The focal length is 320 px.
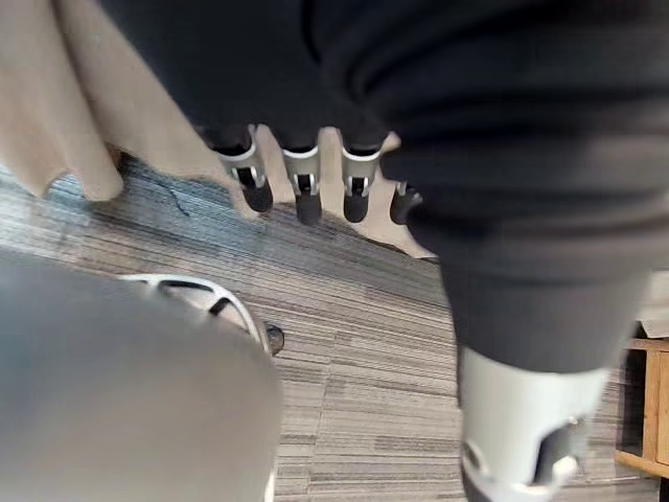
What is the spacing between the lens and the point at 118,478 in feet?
0.286

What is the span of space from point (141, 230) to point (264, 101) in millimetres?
519

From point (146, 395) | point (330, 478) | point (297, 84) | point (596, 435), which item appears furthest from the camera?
point (596, 435)

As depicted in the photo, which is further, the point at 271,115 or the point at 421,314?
the point at 421,314

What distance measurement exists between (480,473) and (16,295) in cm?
13.5

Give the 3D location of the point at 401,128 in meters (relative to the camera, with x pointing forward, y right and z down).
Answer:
(0.063, 0.012, -0.026)

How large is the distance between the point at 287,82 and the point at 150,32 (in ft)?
0.097

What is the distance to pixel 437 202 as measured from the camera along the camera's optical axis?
0.062 metres

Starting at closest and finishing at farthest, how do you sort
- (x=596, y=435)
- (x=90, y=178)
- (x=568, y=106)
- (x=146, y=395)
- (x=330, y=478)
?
(x=568, y=106), (x=146, y=395), (x=90, y=178), (x=330, y=478), (x=596, y=435)

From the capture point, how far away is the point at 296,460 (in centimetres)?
57.2

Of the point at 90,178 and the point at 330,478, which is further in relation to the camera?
the point at 330,478

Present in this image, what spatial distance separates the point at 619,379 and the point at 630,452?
23.4 centimetres

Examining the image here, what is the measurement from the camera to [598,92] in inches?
1.66

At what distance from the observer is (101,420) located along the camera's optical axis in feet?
0.292

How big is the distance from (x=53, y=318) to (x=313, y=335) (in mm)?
529

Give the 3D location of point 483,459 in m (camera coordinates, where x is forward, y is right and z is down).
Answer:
(0.070, 0.031, 0.043)

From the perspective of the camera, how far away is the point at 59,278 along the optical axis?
0.107 meters

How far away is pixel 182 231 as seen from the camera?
53.0 cm

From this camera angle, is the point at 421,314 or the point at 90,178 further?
the point at 421,314

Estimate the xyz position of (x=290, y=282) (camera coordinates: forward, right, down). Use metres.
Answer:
(0.593, -0.100, 0.041)

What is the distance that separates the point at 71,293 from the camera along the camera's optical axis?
0.342ft

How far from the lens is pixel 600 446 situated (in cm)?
92.2
